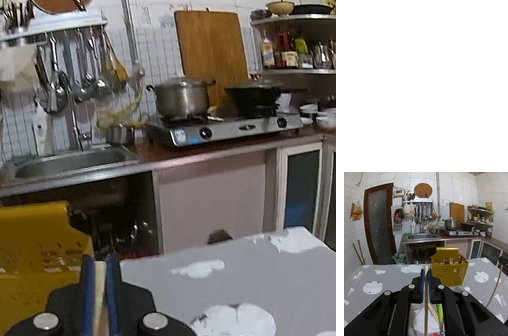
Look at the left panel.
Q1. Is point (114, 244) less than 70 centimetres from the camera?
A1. no

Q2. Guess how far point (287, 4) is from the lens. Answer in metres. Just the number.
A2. 1.500

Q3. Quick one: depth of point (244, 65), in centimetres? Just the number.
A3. 175.8

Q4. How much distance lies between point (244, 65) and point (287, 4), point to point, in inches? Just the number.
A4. 19.2

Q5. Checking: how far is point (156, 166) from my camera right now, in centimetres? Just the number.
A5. 107.7

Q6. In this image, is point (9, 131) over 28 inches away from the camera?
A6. yes

